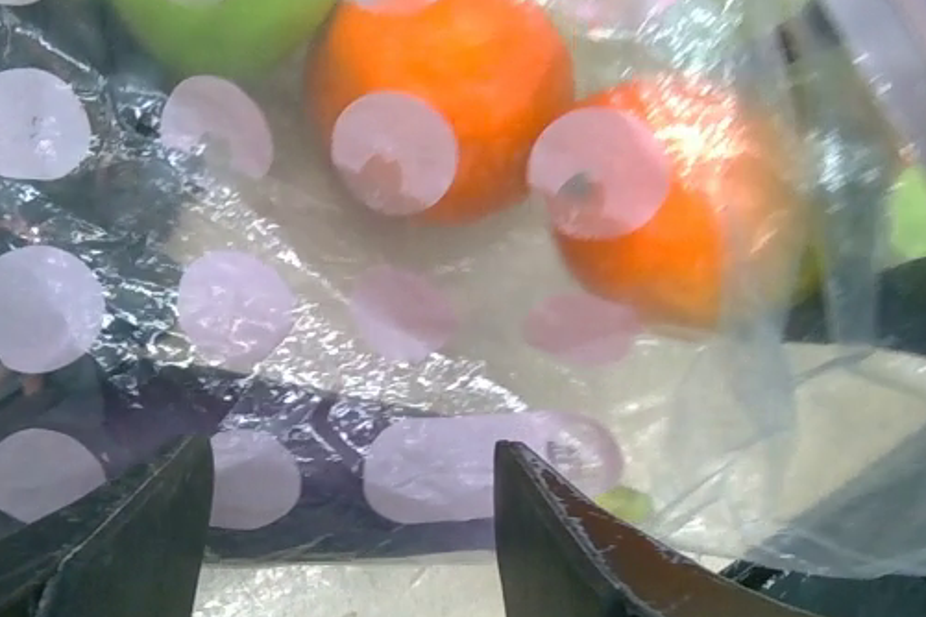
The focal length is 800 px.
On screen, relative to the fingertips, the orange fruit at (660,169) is higher.
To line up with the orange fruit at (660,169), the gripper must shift right.
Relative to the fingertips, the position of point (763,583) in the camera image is lower.
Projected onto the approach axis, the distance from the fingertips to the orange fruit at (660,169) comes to 2.0 in.
